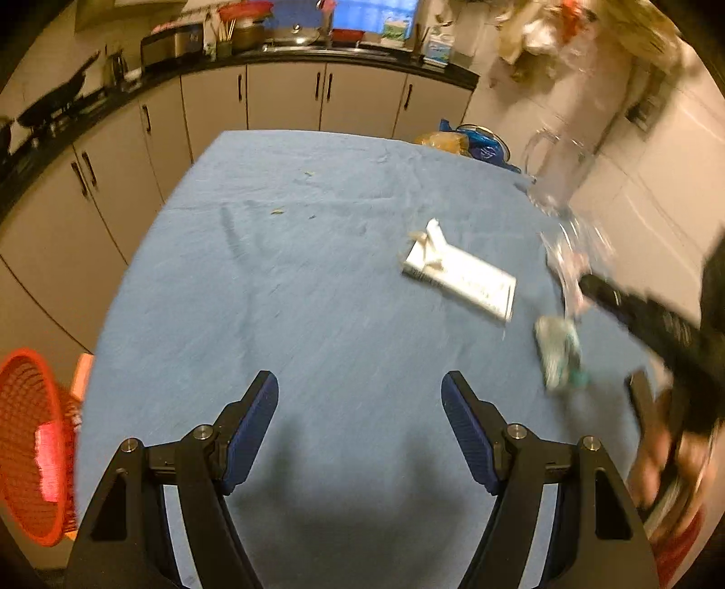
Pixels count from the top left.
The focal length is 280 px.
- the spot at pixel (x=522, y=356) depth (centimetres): 22
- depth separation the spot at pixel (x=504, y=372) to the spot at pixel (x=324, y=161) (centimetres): 14
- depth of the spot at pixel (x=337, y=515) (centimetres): 13
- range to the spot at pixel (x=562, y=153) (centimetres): 32
